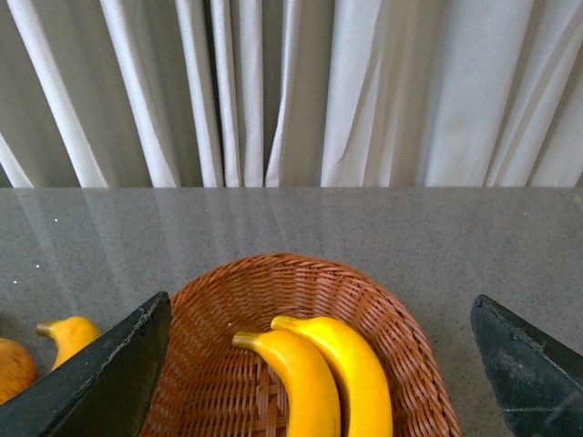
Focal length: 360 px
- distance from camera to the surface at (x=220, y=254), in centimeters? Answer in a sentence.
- From the viewpoint of this photo, the surface at (x=220, y=254) is 50.5 centimeters away.
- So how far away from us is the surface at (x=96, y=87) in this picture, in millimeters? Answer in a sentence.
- In camera coordinates, the surface at (x=96, y=87) has a depth of 611 millimeters.
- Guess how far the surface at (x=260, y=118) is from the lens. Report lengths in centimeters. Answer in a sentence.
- The z-distance from the camera to the surface at (x=260, y=118) is 59.7 centimeters.
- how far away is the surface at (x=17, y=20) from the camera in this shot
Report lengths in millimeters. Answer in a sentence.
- The surface at (x=17, y=20) has a depth from the camera of 521 millimeters.
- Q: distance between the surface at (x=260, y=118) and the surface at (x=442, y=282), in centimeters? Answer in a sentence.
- The vector from the surface at (x=260, y=118) to the surface at (x=442, y=282) has a length of 37.3 centimeters.
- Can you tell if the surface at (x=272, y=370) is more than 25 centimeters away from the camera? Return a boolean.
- true
